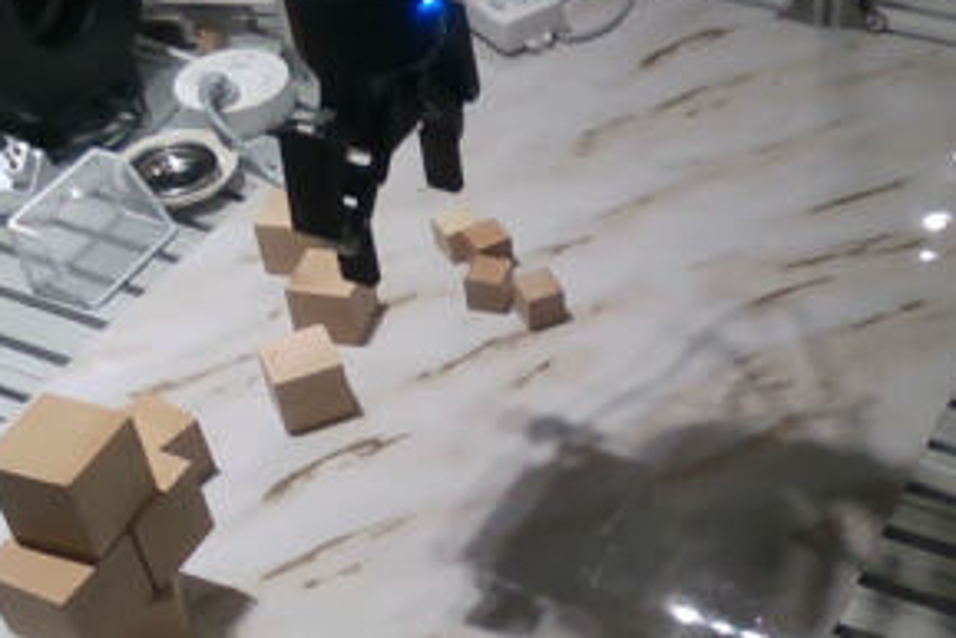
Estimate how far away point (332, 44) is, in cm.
71.8
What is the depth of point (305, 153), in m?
0.731
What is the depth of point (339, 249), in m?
0.788
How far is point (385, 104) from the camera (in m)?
0.756
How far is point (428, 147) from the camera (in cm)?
84.7
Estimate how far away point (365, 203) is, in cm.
77.2
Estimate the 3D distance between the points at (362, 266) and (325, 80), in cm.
10.1
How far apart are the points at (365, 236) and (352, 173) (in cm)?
3.4
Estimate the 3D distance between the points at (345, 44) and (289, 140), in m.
0.053
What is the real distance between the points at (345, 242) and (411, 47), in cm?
10.7
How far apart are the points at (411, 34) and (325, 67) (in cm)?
4.5
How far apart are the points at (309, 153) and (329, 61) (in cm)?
4.5
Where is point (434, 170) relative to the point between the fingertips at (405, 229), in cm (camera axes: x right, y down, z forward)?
1.4, -3.7, 1.8
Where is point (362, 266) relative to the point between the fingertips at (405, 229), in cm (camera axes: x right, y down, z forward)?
-1.7, 2.8, -4.0
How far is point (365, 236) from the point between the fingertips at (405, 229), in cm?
5.8
